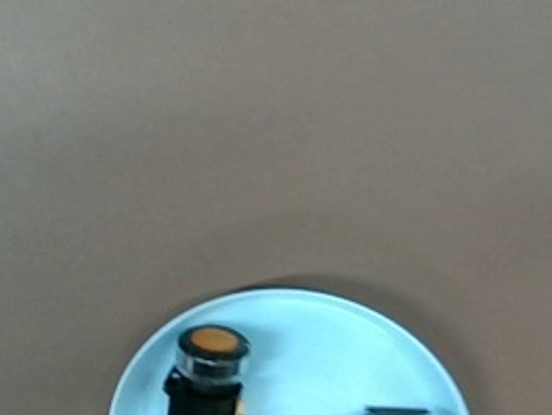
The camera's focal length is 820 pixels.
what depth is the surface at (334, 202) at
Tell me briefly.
That's 38 cm.
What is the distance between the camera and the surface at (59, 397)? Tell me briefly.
Estimated at 42 cm.
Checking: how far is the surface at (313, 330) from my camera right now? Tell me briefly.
Roughly 39 cm from the viewpoint.
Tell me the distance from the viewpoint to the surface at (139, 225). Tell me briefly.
Close to 40 cm.
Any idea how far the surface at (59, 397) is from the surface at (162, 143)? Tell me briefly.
Roughly 15 cm.
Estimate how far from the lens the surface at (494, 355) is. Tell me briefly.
I'd estimate 39 cm.
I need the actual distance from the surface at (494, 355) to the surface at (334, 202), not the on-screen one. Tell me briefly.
roughly 11 cm
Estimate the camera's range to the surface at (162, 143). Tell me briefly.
Roughly 38 cm from the viewpoint.
